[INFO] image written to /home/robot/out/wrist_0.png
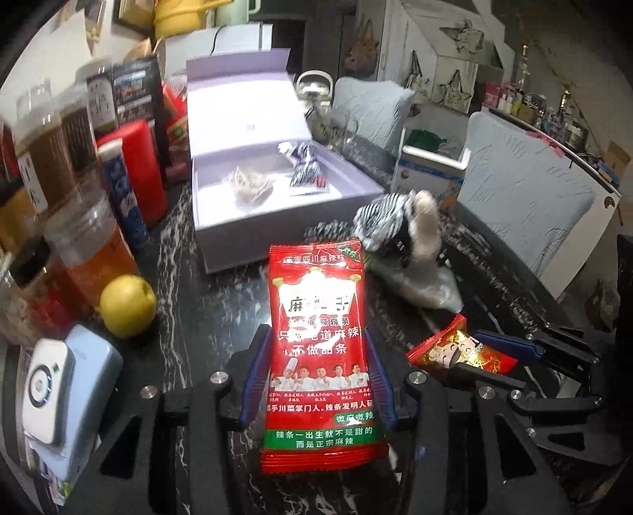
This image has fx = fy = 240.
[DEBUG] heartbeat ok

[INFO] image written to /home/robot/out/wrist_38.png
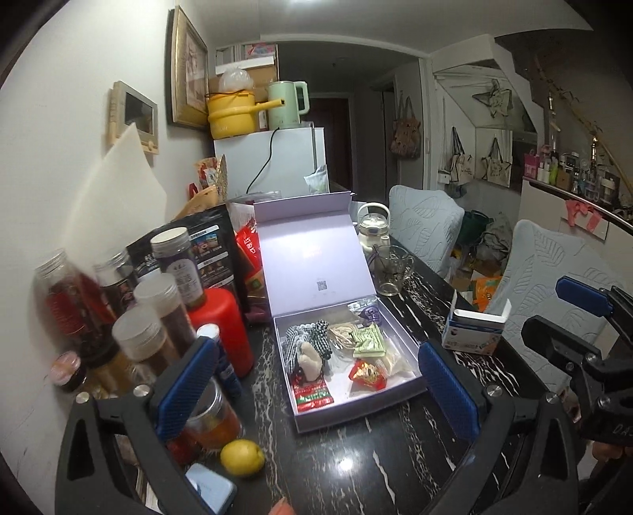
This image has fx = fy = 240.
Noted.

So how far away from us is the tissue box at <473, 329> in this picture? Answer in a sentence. The tissue box at <473, 329> appears at a camera distance of 374 millimetres.
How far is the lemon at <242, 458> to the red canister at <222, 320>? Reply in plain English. Straight-line distance, the lemon at <242, 458> to the red canister at <222, 320>: 201 millimetres.
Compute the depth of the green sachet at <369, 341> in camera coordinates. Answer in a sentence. The range from the camera to the green sachet at <369, 341> is 397 millimetres.
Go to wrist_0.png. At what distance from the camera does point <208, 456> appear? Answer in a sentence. Seen from the camera, point <208, 456> lies at a depth of 43 millimetres.
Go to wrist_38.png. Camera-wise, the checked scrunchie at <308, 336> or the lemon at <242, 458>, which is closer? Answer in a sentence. Of the checked scrunchie at <308, 336> and the lemon at <242, 458>, the camera is closer to the lemon.
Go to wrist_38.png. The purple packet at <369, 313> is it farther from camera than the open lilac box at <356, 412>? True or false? True
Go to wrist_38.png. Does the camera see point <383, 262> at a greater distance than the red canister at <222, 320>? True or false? True
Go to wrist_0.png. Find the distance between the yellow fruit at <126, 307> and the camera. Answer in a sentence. From where the picture was taken, the yellow fruit at <126, 307> is about 157 millimetres away.
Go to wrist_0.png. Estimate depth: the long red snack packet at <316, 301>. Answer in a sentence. From where the picture was taken, the long red snack packet at <316, 301> is about 130 millimetres away.
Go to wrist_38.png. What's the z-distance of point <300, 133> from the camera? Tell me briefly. The camera's distance to point <300, 133> comes out to 986 millimetres.
